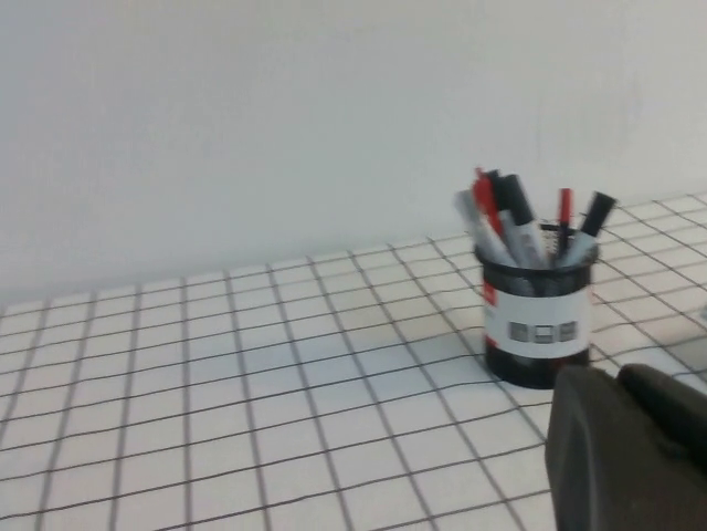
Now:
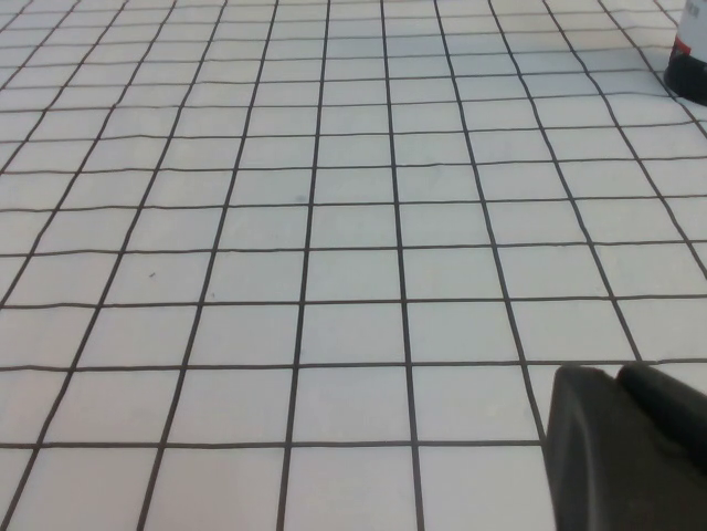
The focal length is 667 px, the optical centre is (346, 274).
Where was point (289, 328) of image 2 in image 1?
out of view
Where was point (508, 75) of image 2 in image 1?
[355, 379]
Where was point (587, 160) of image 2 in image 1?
[436, 468]
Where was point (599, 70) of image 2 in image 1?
[430, 361]
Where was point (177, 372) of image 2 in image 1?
out of view
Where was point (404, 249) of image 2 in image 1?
out of view
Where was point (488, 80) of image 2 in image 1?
[339, 387]
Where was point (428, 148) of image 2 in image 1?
[294, 479]
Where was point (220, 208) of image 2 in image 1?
out of view
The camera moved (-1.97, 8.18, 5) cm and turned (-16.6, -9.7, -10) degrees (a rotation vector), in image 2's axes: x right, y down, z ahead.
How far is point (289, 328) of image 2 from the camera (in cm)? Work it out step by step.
In image 1: out of view, so can't triangulate
Depth ≈ 31.0 cm
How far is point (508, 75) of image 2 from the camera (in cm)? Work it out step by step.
In image 1: (355, 379)
Lens distortion: small
Without the rotation = (355, 379) rotated by (16.6, 9.7, 10) degrees = (468, 195)
Shift in y = 195 - 75 = 120 px
Pixels from centre = 195 - 274 = -79 px
Depth = (focal length · move down - pixels from centre · move ahead) / shift = (667 · 8.18 - (-79) · 5) / 120 = (5456.06 - (-395)) / 120 = 5851.06 / 120 = 48.8 cm
